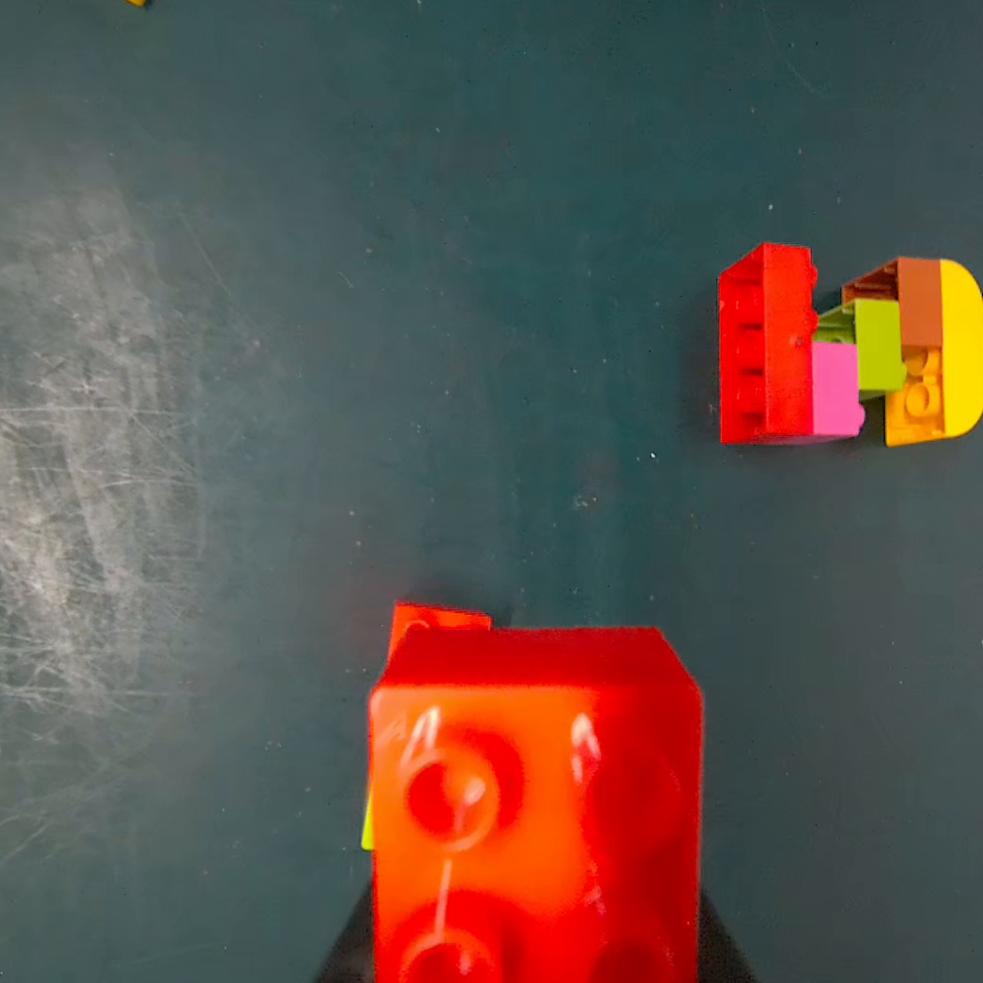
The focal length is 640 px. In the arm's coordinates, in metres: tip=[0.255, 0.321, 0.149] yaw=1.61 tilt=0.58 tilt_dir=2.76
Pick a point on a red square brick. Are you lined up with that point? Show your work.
Red square brick: at (535, 802)
Spot straight below the gripper: (513, 881)
Error right in the image ≈ -0.006 m (measured parallel to the ground, though from here the point appears right of the landing spot)
Error up in the image ≈ 0.021 m
Image right, in the arm's axes = (cos(yaw), sin(yaw)) = (cos(1.61), sin(1.61)) = (-0.039, 0.999)
Image up, in the arm's axes = (-sin(yaw), cos(yaw)) = (-0.999, -0.039)
Move = error right × image right + error up × image up = -0.006 × (-0.039, 0.999) + 0.021 × (-0.999, -0.039) = (-0.021, -0.007) m
New position = tip + move = (0.255, 0.321) + (-0.021, -0.007) = (0.234, 0.314) m
Length of the move = √((-0.021)² + (-0.007)²) = 0.022 m
Lined up (within 0.02 m)? 0.022 ≥ 0.02, so no
